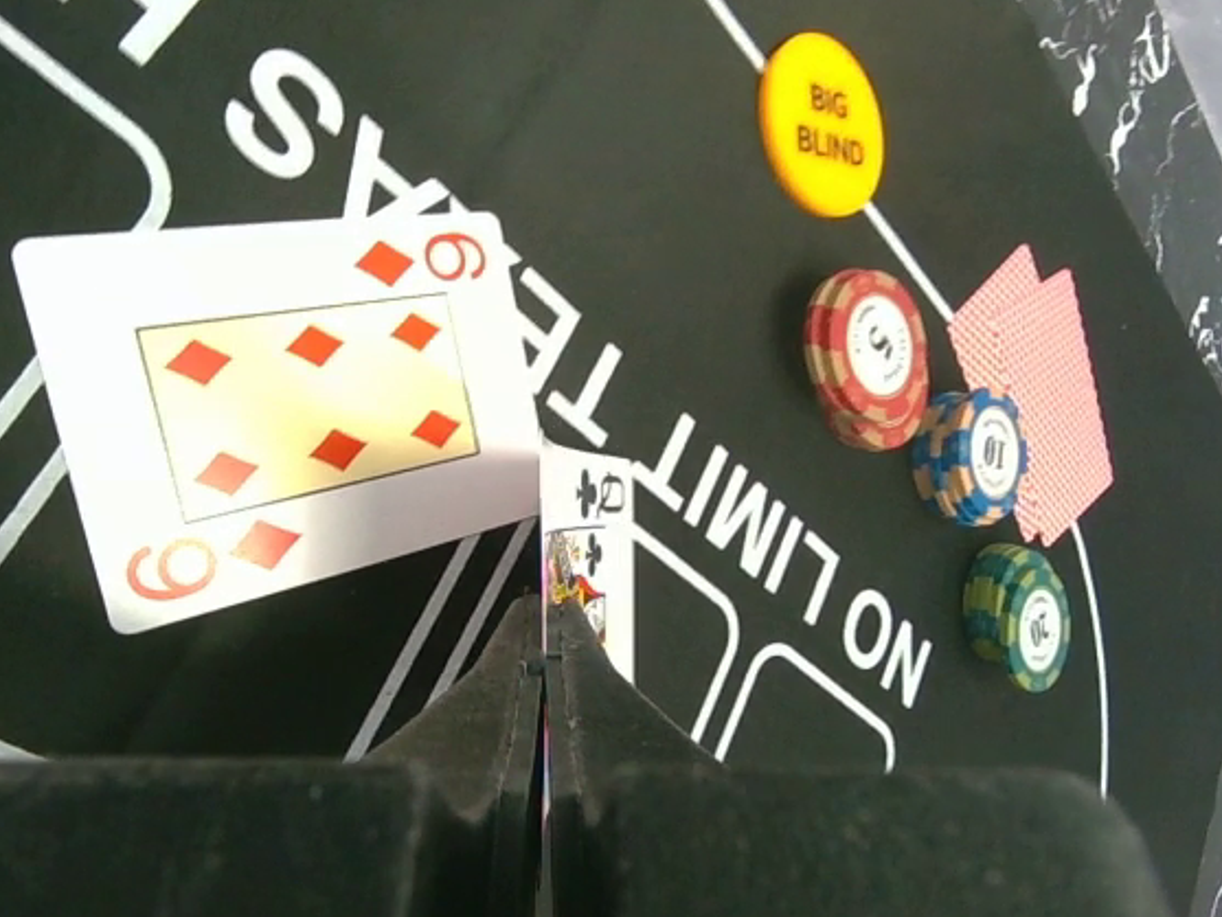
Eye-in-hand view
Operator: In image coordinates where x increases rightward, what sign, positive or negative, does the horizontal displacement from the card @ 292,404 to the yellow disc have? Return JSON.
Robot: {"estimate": "positive"}
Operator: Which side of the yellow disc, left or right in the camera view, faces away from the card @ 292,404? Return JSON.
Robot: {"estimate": "right"}
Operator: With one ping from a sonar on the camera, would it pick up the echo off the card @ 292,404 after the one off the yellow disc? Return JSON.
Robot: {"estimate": "no"}
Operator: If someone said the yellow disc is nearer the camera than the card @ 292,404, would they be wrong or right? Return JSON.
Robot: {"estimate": "wrong"}
